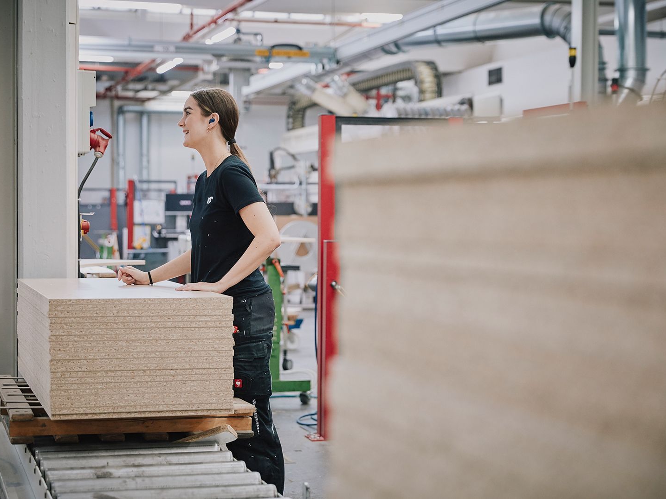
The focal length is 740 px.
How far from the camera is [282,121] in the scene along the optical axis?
18031 mm

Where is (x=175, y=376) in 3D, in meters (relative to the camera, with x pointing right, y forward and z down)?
(-0.41, 1.92, 0.33)

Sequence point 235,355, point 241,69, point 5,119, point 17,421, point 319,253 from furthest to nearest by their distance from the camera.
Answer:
point 241,69 > point 319,253 > point 5,119 > point 235,355 > point 17,421

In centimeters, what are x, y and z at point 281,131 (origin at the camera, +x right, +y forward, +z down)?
(-126, 1797, -287)

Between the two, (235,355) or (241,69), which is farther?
(241,69)

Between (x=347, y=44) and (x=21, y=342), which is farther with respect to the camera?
(x=347, y=44)

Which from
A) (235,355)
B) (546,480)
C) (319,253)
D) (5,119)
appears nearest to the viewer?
(546,480)

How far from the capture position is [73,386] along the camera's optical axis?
1.87m

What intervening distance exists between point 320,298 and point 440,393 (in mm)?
3539

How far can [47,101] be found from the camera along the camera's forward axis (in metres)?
2.99

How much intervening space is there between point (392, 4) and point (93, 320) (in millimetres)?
8209

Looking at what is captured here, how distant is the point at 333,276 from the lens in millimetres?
4172

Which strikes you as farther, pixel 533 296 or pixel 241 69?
pixel 241 69

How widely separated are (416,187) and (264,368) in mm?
1751

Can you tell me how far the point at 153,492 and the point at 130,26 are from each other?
11.2m

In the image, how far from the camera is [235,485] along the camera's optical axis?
1.65 meters

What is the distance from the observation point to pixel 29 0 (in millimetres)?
2917

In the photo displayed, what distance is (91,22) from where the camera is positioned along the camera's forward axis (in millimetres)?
11115

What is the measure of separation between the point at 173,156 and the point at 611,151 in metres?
17.9

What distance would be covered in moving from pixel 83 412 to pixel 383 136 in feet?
4.70

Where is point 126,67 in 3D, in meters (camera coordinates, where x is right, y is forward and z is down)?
(-3.78, 13.58, -3.33)

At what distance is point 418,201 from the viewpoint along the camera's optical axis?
71cm

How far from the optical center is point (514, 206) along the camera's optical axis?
0.61 meters
